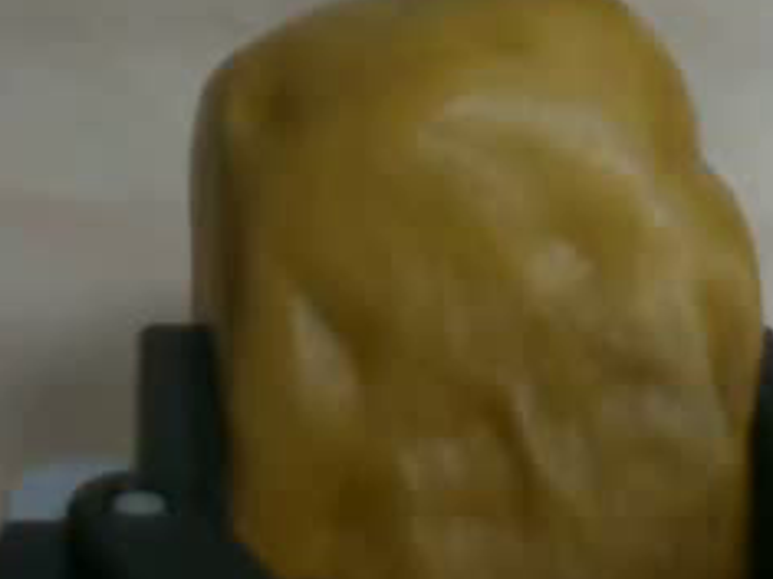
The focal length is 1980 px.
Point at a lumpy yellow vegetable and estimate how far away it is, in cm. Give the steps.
Position in the image: (475, 264)
Opposite edges: (222, 353), (758, 353)
Span in pixels = 758 − 222 = 536 px
Actual span ≈ 4.2 cm
Distance from the camera = focal length × actual span ÷ span in pixels = 1980 × 4.2 ÷ 536 = 15.5 cm
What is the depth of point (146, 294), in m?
0.271
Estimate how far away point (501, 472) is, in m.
0.150
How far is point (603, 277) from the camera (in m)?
0.153
